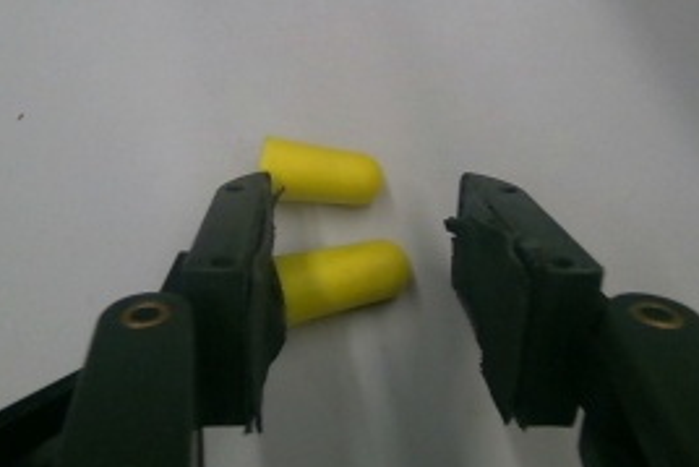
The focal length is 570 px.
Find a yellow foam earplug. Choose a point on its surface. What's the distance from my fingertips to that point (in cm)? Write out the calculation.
Where the fingertips would meet: at (362, 215), depth ~ 11.2 cm
Yellow foam earplug: at (348, 277), depth ~ 10.7 cm
Ahead = object depth - fingertip depth = 10.7 - 11.2 = -0.5 cm
Right of the fingertips ~ -0.3 cm
Down from the fingertips ~ 1.1 cm
Total distance = sqrt(ahead**2 + right**2 + down**2) = sqrt((-0.5)**2 + (-0.3)**2 + 1.1**2) = 1.2 cm
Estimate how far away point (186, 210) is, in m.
0.120
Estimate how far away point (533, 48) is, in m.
0.141
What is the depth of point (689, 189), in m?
0.122
